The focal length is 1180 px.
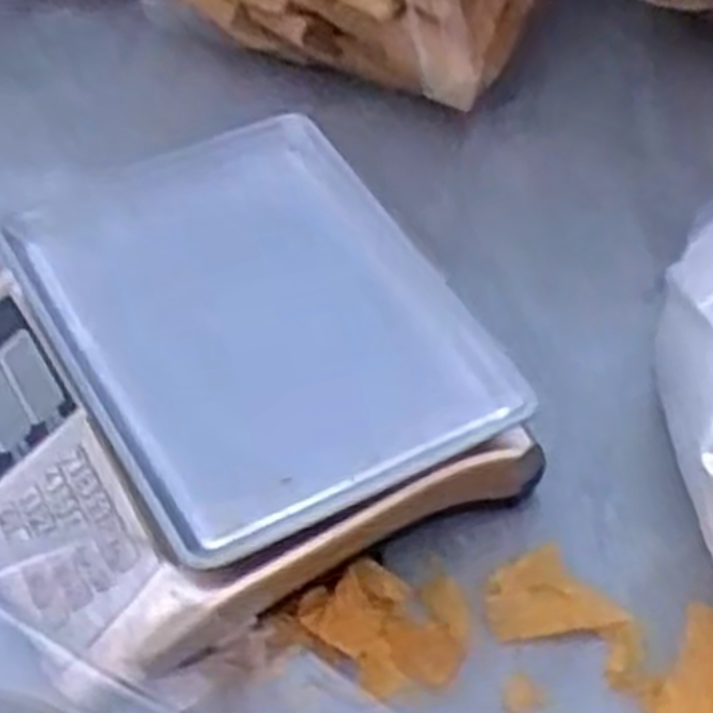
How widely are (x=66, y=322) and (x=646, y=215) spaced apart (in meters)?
0.495

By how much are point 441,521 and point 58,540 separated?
24.5 cm

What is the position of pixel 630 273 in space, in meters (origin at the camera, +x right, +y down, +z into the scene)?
(0.236, -0.072, 1.002)

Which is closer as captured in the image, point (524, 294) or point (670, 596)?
point (670, 596)

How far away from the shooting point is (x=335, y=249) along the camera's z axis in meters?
0.867

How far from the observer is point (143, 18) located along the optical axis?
1158 mm

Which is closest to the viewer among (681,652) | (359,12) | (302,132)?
(681,652)

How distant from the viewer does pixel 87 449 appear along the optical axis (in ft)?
2.546

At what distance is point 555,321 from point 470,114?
198mm

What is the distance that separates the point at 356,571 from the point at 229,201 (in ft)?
0.966

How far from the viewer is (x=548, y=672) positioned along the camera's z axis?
0.731 m

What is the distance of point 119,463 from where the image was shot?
75.4 cm

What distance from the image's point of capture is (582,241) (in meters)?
1.034

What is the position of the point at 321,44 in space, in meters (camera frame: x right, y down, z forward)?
(-0.025, -0.264, 1.059)

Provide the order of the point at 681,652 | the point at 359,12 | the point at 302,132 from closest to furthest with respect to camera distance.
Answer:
the point at 681,652, the point at 302,132, the point at 359,12

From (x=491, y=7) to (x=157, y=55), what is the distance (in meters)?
0.337

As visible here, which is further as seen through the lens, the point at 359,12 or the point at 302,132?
the point at 359,12

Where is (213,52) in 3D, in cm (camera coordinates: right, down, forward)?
(-12.2, -27.0, 113.1)

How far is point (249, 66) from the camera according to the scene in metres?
1.124

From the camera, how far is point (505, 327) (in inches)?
39.96

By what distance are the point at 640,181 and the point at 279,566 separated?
523 millimetres

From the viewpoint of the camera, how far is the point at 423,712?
2.332 ft
